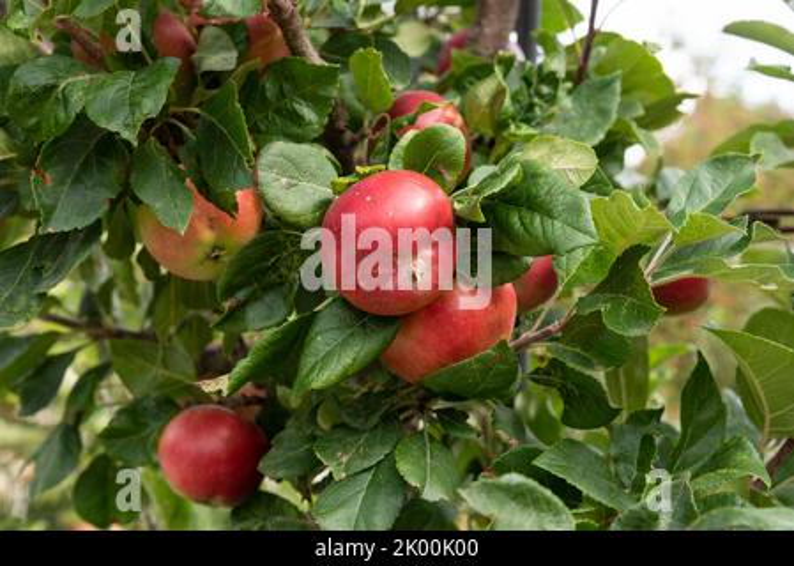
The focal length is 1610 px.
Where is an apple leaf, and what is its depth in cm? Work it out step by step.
Pixel: (519, 504)
Endpoints: (464, 489), (573, 520)
Size in the image = √((573 - 464)² + (520 - 489)²) = 113 px
Actual size ≈ 5.4 cm
Distance = focal length × actual size / size in the image = 1610 × 5.4 / 113 = 76.9 cm
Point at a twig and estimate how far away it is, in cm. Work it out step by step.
Pixel: (96, 329)
Endpoints: (39, 317), (154, 338)
Size in the image = √((154 - 39)² + (338 - 317)²) = 117 px
Actual size ≈ 9.0 cm
Distance = focal length × actual size / size in the image = 1610 × 9.0 / 117 = 123.8 cm
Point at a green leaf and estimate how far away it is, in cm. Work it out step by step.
Pixel: (225, 147)
Endpoints: (221, 87), (227, 209)
Size in the image = √((227 - 221)² + (209 - 87)²) = 122 px
Actual size ≈ 6.8 cm
Distance = focal length × actual size / size in the image = 1610 × 6.8 / 122 = 89.7 cm
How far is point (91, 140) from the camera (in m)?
0.928
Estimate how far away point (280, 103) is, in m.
0.935
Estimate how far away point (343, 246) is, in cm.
83.8
